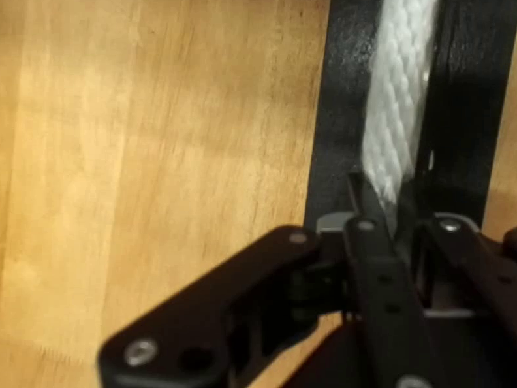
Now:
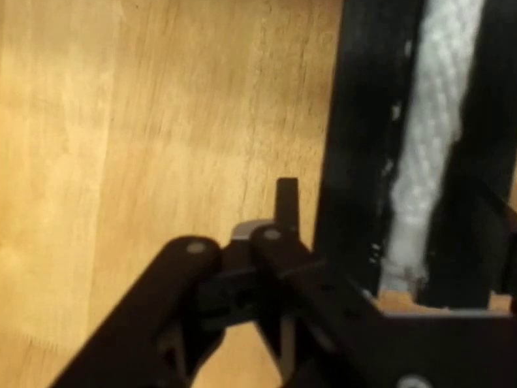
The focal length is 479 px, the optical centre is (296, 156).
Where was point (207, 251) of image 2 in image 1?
on the gripper
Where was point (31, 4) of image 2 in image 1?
[49, 28]
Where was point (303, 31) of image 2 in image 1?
[313, 60]
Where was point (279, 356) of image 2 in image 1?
on the gripper
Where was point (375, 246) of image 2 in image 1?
moved
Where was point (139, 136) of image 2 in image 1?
[153, 157]
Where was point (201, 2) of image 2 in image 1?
[215, 29]
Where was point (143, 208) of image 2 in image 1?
[156, 225]
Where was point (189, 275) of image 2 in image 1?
on the gripper
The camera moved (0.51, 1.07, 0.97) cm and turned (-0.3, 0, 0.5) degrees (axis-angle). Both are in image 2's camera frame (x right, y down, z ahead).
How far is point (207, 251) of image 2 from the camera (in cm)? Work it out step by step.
Match in image 1: it moves with the camera, so can't triangulate
Depth by eye ~ 11.4 cm
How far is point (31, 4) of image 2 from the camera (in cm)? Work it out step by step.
Match in image 1: (49, 28)
Lens distortion: small
Corrected for the turn = (49, 28) rotated by (0.3, 0, -0.5) degrees = (48, 27)
Shift in y = 27 - 4 = 23 px
Pixels from centre = 27 - 156 = -129 px
Depth = (focal length * move down - pixels from centre * move ahead) / shift = (479 * 1.07 - (-129) * 0.97) / 23 = (512.53 - (-125.13)) / 23 = 637.66 / 23 = 27.7 cm
